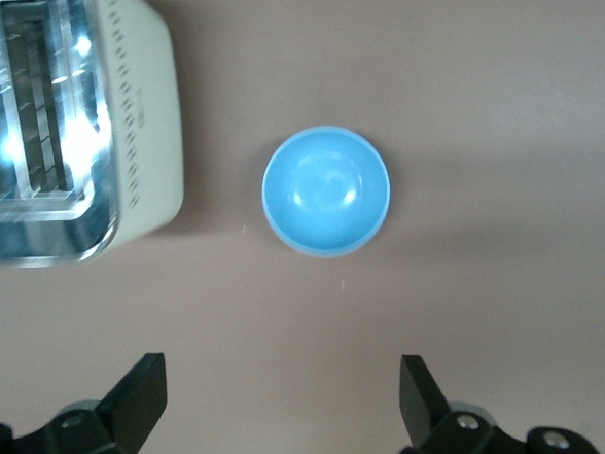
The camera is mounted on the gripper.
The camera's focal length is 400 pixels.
* **depth reading for the blue bowl @ (326, 190):** 46 centimetres.
* **which nearer the spot at (115, 279) vs the spot at (92, 80):** The spot at (92, 80).
* **distant one of the spot at (55, 247), the spot at (571, 32):** The spot at (571, 32).
* **the spot at (118, 267) depth (from camera):** 50 centimetres.
